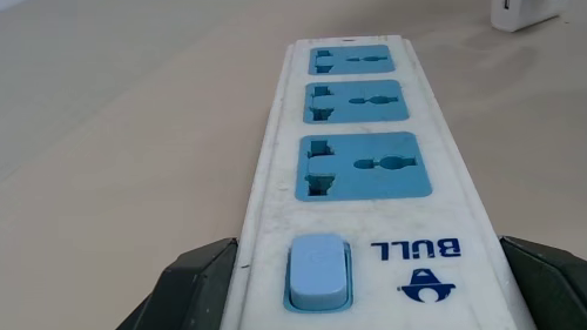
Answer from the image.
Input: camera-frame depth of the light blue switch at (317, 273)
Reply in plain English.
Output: Depth: 0.085 m.
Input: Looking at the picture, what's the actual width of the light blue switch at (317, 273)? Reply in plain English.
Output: Probably around 0.012 m.
